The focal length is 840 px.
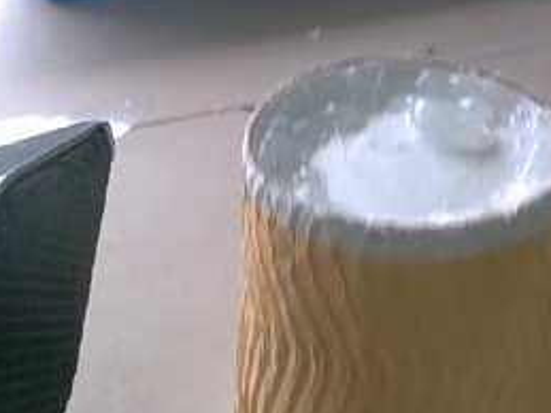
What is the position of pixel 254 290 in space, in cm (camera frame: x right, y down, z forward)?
(-0.3, 1.3, 13.4)

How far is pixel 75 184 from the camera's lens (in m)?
0.09

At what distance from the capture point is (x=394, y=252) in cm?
11.3

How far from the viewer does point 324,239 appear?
0.12 metres

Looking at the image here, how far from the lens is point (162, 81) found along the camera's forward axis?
311mm

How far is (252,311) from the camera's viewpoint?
13.5 centimetres

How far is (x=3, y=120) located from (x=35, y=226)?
22.7cm

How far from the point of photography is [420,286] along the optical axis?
11.5cm

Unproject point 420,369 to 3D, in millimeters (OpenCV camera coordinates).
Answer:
(21, 23, 121)

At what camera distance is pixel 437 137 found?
0.13m

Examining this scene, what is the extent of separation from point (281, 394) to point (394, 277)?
0.03 m

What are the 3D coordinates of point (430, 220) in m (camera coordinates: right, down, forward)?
(0.021, 0.002, 0.112)

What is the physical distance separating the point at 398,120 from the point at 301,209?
0.090 feet

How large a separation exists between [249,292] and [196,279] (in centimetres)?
8.6

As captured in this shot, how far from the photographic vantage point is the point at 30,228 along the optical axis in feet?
0.27

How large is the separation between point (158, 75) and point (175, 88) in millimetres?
13

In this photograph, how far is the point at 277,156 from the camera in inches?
4.97

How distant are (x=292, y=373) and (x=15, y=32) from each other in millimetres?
268
